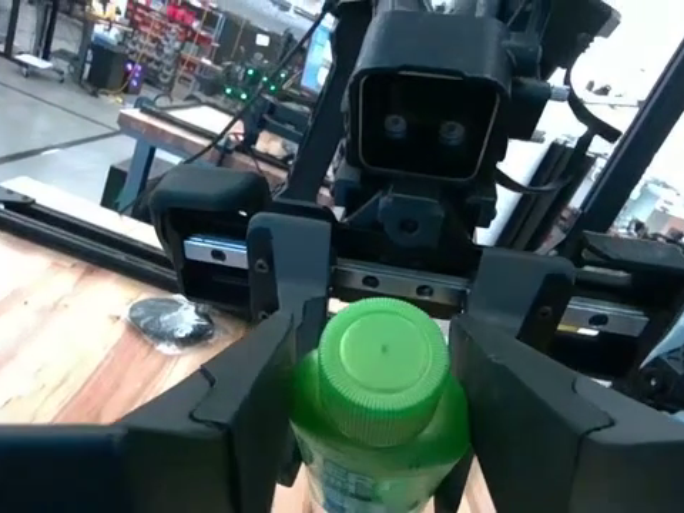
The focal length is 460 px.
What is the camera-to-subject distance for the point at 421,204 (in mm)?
163

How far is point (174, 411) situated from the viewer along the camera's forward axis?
61 millimetres

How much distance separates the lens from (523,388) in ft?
0.23

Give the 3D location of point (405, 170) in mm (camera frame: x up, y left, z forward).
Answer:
(32, -23, 173)

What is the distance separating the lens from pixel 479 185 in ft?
0.56

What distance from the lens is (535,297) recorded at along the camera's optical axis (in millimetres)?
145

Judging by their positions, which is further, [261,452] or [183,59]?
[183,59]

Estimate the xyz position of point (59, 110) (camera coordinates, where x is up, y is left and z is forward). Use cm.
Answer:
(144.0, 278.9, 443.9)

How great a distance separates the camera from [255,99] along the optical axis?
5.404 feet

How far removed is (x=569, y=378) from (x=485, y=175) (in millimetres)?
110

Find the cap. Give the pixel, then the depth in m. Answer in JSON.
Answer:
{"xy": [385, 355], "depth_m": 0.080}

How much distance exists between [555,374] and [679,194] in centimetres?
449.7

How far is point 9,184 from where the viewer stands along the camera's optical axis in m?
0.65

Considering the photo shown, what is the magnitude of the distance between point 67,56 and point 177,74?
148.7 cm

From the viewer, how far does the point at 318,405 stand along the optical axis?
0.292 ft

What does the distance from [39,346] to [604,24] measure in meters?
0.48

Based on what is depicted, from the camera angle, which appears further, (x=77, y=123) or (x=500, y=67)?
(x=77, y=123)

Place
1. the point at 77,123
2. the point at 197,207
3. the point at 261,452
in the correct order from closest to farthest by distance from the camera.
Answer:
the point at 261,452
the point at 197,207
the point at 77,123
